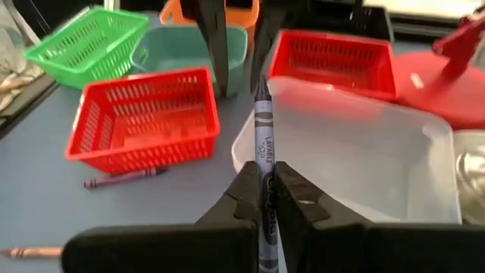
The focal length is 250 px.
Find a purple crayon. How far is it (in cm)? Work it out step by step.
Position in the image: (93, 183)
Edges: (84, 185), (166, 169)
Span in the image = sqrt((166 - 84)**2 + (185 - 169)**2) = 84 px
True span ~ 9.1 cm
Distance = focal length * true span / span in the image = 250 * 9.1 / 84 = 27.1 cm
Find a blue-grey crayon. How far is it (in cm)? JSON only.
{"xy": [263, 103], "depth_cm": 10.9}
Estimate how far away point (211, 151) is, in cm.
28.2
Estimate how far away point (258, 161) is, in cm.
10.6
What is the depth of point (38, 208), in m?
0.26
